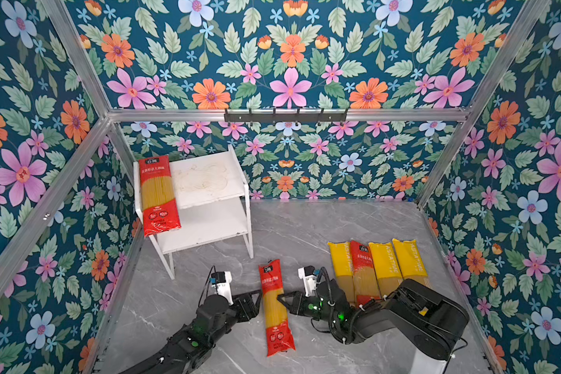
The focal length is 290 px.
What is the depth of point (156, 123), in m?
0.992
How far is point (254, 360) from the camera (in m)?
0.836
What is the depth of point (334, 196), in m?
1.255
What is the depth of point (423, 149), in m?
1.070
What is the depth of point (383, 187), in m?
1.224
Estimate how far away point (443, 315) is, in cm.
51.5
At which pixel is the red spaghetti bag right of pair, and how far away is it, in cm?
(159, 208), 72.1 cm
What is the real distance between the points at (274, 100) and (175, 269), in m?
0.674
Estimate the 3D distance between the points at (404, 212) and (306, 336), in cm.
68.3
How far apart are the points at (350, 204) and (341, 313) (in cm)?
61.3
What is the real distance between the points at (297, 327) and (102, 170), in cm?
82.7
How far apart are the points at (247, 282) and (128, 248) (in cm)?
52.2
